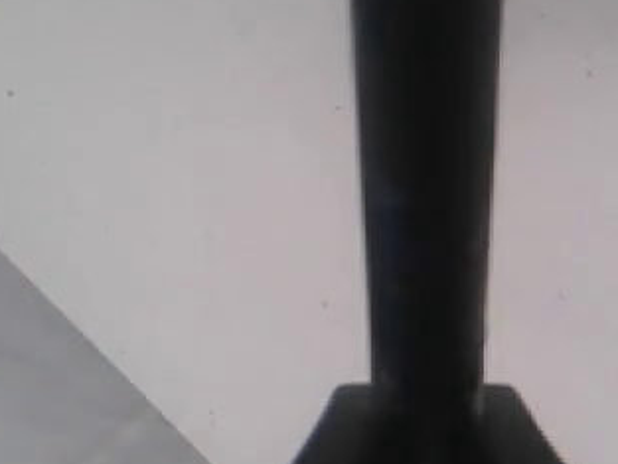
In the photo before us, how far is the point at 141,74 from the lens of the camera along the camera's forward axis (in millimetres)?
201

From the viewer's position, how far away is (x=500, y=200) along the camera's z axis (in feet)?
0.543

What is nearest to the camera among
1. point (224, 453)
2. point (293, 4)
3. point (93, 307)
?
point (293, 4)

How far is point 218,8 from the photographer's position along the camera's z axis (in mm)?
171

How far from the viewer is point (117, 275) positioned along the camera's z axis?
0.957 feet

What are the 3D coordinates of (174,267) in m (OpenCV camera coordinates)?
(-0.036, 0.009, 0.266)

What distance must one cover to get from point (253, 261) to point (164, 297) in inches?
2.24

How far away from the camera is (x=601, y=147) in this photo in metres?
0.142

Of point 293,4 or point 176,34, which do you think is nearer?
point 293,4

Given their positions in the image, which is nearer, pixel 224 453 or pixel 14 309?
pixel 224 453

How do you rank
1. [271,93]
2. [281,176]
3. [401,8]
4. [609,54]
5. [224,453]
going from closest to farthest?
[401,8]
[609,54]
[271,93]
[281,176]
[224,453]

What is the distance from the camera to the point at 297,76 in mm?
172

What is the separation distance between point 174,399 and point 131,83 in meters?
0.176

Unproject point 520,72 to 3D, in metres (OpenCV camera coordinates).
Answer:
(0.031, -0.024, 0.141)

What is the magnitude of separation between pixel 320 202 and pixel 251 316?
0.072m

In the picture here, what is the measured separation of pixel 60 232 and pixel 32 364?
0.133m

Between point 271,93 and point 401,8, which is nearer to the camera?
point 401,8

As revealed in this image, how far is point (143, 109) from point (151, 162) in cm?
2.0

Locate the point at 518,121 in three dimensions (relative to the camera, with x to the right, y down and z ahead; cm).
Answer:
(3.3, -1.7, 14.9)

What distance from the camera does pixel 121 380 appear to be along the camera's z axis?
0.440 m

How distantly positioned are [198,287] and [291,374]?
37mm

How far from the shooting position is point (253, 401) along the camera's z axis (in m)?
0.313

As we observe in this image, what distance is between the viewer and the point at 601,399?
19.6cm
